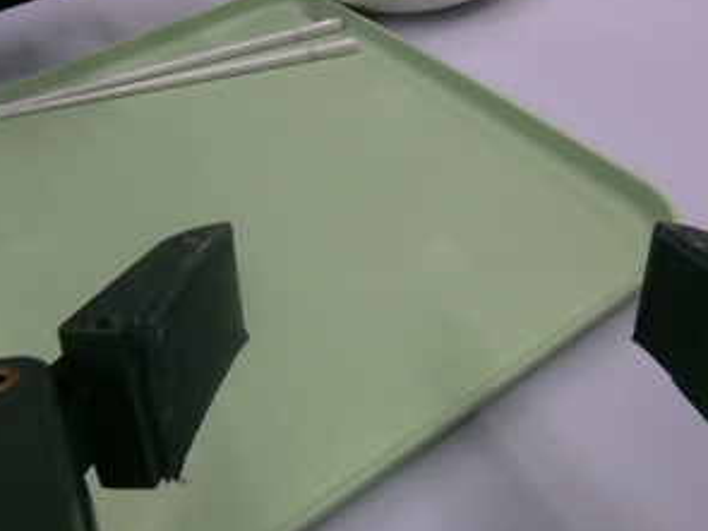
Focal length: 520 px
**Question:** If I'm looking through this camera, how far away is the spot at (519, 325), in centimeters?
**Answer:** around 18.3 centimeters

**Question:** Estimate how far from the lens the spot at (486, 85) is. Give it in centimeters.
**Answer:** around 27.0 centimeters

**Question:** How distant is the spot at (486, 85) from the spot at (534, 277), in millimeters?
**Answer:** around 125 millimeters

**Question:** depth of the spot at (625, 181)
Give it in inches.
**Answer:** around 8.2 inches

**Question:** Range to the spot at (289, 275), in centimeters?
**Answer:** around 22.3 centimeters

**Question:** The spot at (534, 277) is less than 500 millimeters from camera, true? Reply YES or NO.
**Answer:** YES

